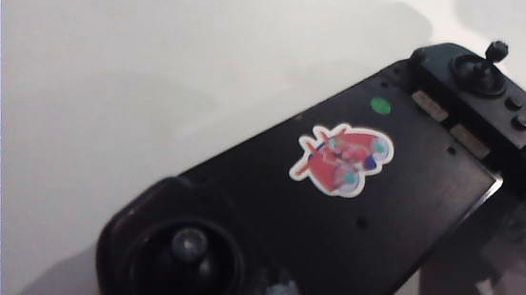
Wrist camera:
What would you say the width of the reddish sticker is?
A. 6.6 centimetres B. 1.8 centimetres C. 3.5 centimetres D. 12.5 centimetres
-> C
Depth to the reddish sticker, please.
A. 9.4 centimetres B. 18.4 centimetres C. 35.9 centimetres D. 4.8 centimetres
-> B
